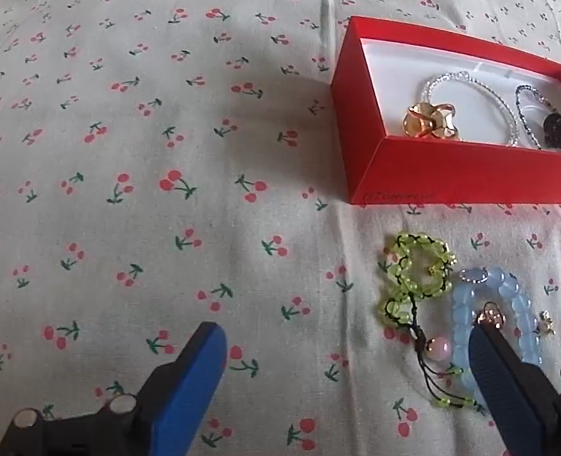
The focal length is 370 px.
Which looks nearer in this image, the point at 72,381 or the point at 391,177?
the point at 72,381

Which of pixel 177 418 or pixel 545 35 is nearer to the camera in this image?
pixel 177 418

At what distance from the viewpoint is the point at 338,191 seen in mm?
193

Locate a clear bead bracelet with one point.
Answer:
[499,106]

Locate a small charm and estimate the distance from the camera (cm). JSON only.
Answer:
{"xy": [546, 326], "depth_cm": 16.6}

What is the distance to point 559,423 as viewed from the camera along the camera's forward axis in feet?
0.178

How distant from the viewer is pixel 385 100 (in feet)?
0.598

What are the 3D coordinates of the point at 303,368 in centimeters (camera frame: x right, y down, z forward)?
(0.8, 5.9, 14.8)

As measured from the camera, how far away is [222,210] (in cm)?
17.2

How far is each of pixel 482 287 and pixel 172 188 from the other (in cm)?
16.7

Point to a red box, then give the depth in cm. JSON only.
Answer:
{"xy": [481, 171], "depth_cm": 16.8}

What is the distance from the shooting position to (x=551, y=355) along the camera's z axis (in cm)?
15.8

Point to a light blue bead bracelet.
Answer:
(512, 298)

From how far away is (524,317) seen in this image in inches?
6.50

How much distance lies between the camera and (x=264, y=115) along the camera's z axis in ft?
0.670

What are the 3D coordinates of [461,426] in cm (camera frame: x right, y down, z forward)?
(8.1, 9.4, 14.0)

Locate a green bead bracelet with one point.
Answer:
(414, 274)

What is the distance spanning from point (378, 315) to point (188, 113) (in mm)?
146

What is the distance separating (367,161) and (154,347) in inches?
4.89

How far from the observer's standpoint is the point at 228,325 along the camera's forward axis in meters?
0.152

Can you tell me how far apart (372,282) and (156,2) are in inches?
10.30

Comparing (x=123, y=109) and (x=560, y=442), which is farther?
(x=123, y=109)
